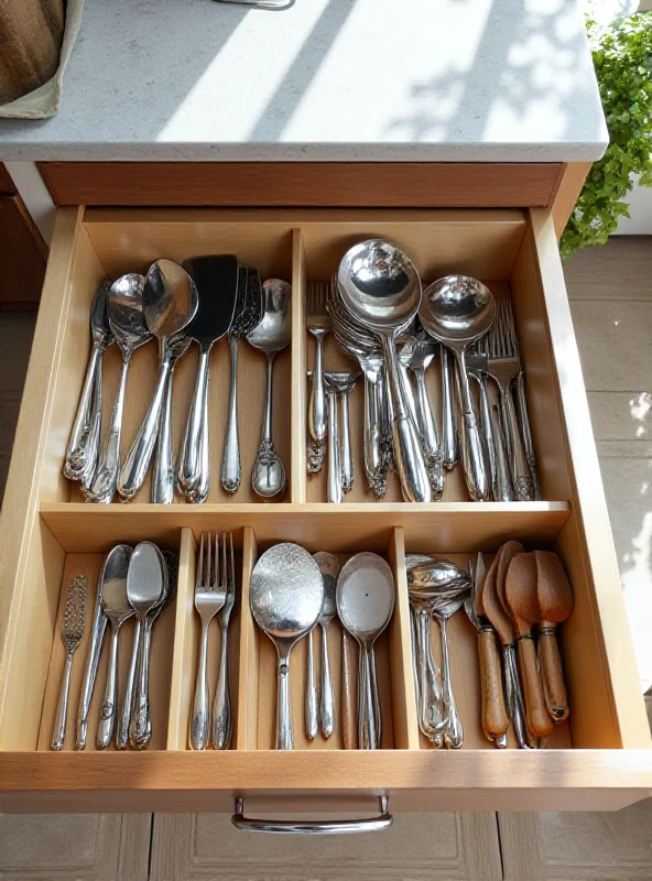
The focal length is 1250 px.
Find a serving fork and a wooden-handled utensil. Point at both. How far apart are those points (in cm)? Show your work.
Serving fork: pixel (207, 612), depth ≈ 114.5 cm
Wooden-handled utensil: pixel (508, 652), depth ≈ 114.3 cm
Offset in the image plane ≈ 27.8 cm
Depth offset = 114.5 - 114.3 = 0.2 cm
Straight-line distance = sqrt(offset in the image plane^2 + depth offset^2) = sqrt(27.8^2 + 0.2^2) = 27.8 cm
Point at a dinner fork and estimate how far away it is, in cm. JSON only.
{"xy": [223, 678], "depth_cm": 112.1}
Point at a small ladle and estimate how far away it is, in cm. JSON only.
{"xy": [388, 314], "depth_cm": 126.3}
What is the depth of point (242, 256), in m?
1.300
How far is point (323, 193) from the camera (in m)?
1.242
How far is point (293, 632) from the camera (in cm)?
113.9
